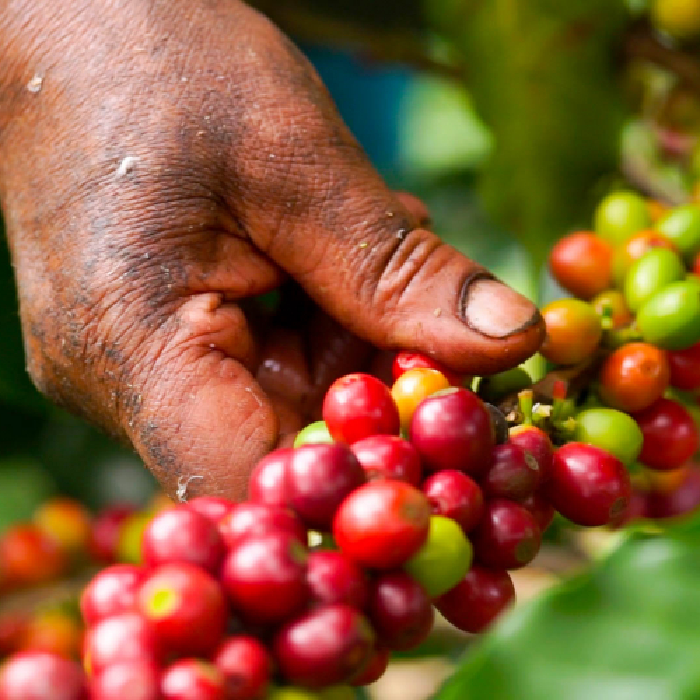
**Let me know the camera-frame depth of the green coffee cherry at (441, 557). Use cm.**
22.5

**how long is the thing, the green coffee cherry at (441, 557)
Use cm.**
1.3

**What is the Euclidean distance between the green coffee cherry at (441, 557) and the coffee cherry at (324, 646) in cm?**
2.9

